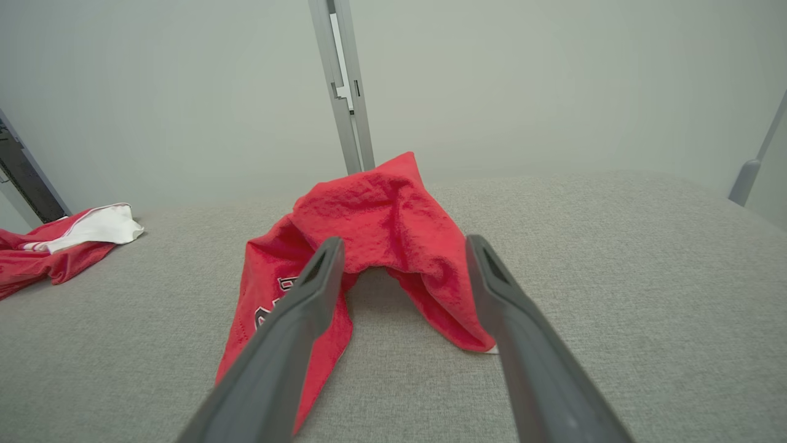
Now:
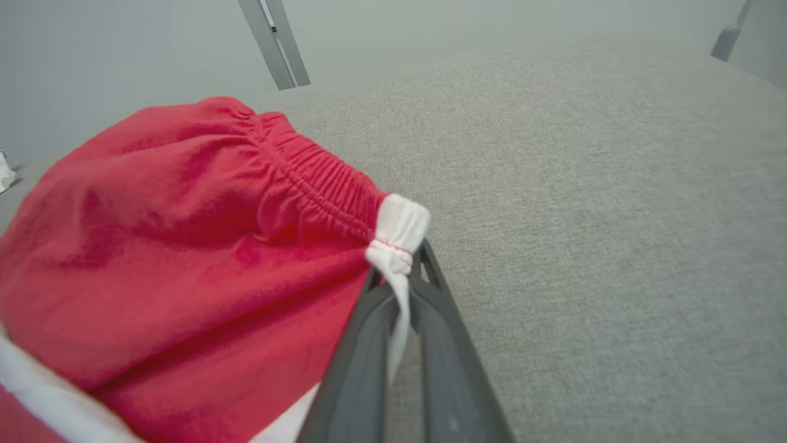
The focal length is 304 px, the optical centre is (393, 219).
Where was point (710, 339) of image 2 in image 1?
out of view
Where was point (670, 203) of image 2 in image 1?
[710, 337]
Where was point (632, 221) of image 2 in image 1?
[683, 349]
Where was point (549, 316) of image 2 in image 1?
[626, 419]
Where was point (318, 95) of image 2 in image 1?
hidden
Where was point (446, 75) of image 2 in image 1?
[513, 199]
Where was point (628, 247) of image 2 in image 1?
[681, 370]
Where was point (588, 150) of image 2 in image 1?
[642, 284]
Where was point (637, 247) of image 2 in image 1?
[688, 371]
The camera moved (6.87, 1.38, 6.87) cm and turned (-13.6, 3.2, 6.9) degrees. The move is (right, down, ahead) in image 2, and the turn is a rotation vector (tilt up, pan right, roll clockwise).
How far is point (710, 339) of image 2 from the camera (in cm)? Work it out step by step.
Same point in image 1: out of view, so can't triangulate
Estimated depth: about 11.5 cm
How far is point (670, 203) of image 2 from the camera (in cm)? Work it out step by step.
Same point in image 1: (710, 337)
Lens distortion: too large to triangulate
Estimated depth: about 15.8 cm
